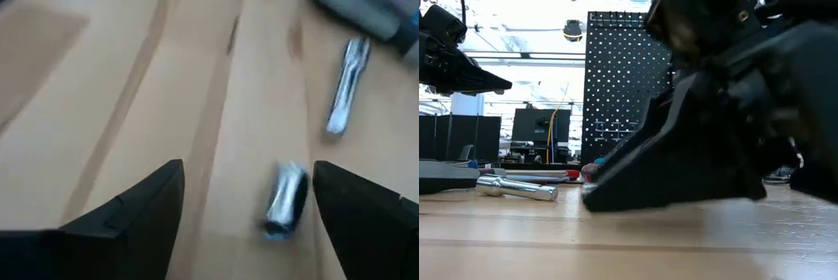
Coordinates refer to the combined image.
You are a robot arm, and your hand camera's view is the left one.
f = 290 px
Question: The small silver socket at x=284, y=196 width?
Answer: 0.013 meters.

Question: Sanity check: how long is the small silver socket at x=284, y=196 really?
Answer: 0.030 meters.

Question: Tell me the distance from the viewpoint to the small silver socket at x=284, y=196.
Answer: 0.108 meters.

